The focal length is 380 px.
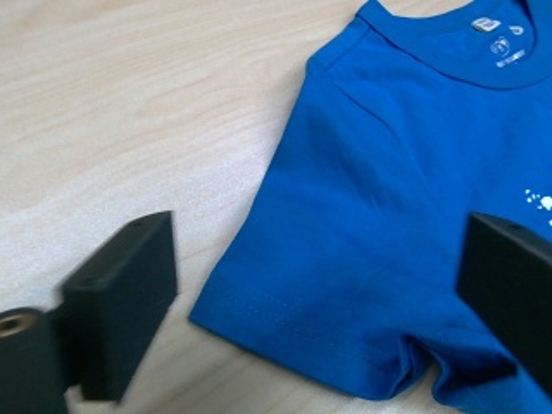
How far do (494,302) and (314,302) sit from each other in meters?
0.058

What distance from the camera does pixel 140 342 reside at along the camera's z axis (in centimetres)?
7.4

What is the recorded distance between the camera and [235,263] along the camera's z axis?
4.95 inches

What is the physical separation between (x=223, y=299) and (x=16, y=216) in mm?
74

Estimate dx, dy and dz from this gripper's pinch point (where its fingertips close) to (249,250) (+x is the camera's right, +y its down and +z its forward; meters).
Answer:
(-0.021, 0.007, 0.014)

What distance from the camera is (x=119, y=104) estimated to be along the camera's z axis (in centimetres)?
15.1

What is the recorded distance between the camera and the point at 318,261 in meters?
0.133

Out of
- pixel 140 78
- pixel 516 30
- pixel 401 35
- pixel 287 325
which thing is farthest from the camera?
pixel 516 30

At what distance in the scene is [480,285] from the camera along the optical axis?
0.087 metres

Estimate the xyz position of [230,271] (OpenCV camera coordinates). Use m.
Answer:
(-0.015, 0.021, 0.125)

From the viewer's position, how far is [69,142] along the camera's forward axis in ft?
0.459

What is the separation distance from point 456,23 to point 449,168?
109 mm

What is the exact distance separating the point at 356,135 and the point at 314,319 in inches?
2.98

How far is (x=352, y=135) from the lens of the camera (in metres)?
0.152

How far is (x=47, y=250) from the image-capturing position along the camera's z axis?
0.122 m

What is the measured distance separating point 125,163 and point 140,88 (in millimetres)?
36

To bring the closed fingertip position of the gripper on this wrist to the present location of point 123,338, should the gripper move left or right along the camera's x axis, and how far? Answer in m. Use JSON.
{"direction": "left", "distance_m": 0.039}

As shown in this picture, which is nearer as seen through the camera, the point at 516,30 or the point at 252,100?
the point at 252,100

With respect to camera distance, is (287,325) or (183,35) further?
(183,35)

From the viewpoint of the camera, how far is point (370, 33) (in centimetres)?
19.2

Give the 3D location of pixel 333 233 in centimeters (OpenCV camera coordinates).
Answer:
(2.2, 1.0, 14.0)

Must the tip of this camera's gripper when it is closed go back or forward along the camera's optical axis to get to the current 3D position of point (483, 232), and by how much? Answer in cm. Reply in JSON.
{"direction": "back", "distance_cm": 2.7}

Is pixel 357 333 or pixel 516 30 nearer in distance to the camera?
pixel 357 333

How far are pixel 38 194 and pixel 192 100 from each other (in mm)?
68

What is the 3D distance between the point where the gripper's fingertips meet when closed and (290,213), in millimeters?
26

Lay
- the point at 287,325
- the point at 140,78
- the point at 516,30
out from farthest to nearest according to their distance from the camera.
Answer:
the point at 516,30 > the point at 140,78 > the point at 287,325

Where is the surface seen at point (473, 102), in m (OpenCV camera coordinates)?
(0.102, -0.054, 0.189)
